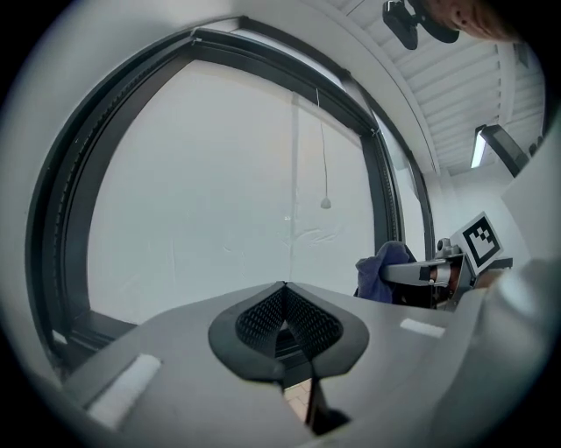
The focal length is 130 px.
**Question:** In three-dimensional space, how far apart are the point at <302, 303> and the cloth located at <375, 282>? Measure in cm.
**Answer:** Close to 15.9 centimeters.

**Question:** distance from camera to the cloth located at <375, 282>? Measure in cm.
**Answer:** Roughly 16.8 centimeters from the viewpoint.

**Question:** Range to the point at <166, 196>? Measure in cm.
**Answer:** Estimated at 18.0 centimeters.

